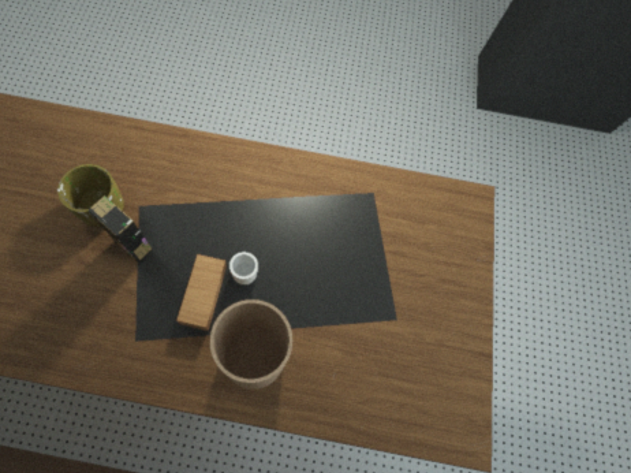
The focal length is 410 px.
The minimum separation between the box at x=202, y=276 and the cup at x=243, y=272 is 0.013 meters.
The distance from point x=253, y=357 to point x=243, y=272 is 0.168 meters.
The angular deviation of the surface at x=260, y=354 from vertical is 90°.
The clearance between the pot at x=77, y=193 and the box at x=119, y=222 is 0.028 meters.
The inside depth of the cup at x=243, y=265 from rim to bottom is 0.042 meters.
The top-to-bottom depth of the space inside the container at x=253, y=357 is 0.198 meters.
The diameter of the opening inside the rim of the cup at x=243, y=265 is 0.045 meters.
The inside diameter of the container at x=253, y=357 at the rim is 0.109 meters.
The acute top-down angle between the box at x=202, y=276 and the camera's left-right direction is 79°.
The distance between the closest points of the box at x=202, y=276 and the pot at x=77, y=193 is 0.193 meters.
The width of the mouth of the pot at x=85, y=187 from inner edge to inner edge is 0.096 meters.
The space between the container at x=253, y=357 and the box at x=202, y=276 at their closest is 0.042 meters.
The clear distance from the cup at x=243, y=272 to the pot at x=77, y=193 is 0.260 meters.
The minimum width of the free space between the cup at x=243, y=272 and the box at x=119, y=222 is 0.167 meters.
